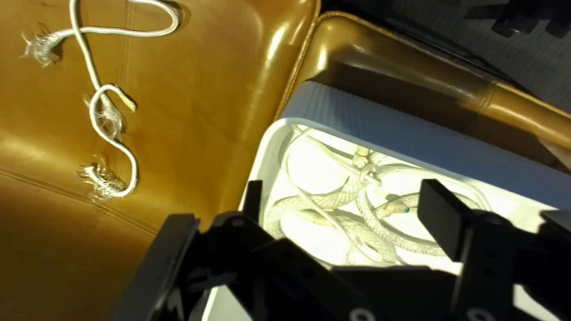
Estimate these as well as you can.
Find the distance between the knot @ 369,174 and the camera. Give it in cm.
41.1

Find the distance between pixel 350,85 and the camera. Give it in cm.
39.6

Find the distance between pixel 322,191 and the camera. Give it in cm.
43.5

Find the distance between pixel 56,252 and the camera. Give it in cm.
46.3

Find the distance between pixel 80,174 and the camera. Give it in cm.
51.1

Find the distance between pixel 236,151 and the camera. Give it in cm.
45.1

